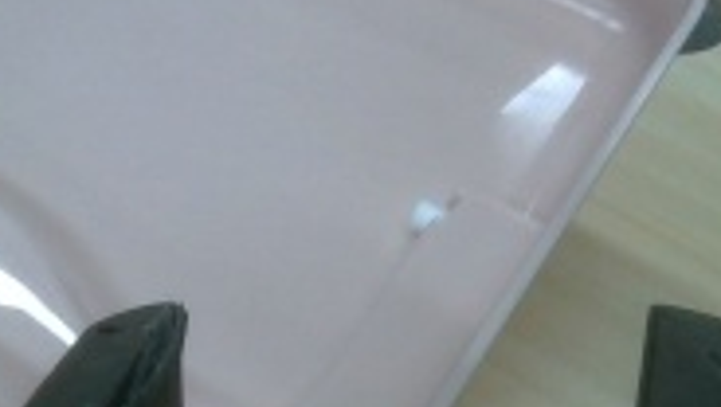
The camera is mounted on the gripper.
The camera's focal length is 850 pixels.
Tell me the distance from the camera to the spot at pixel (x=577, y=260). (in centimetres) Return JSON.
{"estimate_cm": 26.1}
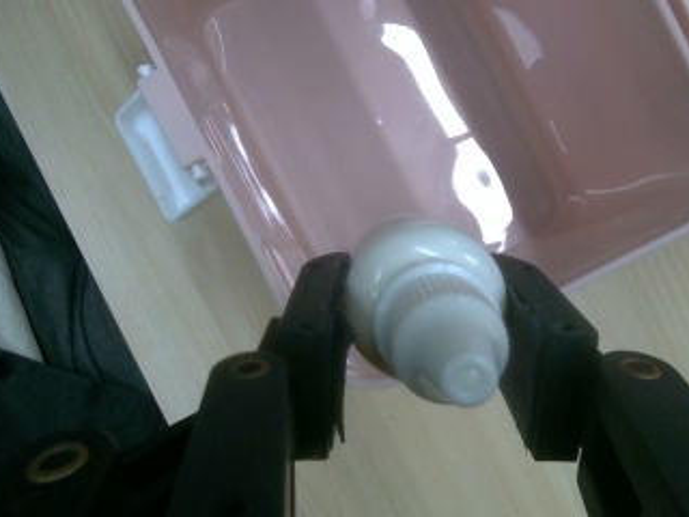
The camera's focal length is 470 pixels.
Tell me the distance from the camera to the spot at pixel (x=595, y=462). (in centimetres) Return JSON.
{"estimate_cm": 6.8}
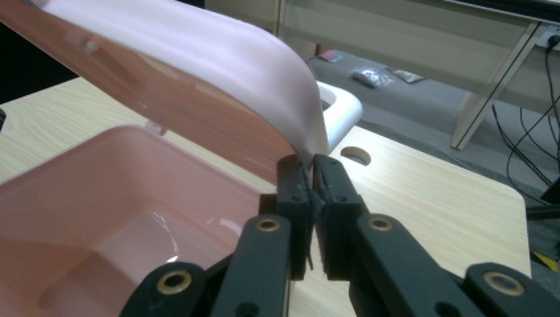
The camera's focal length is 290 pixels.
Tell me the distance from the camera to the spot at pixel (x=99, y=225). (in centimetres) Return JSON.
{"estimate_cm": 30.4}
